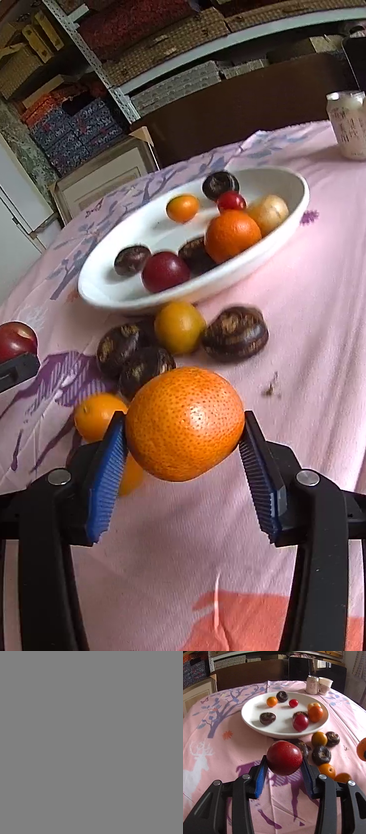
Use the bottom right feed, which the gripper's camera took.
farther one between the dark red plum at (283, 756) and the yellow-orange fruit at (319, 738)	the yellow-orange fruit
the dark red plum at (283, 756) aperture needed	4.0 centimetres
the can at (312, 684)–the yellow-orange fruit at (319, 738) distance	34.0 centimetres
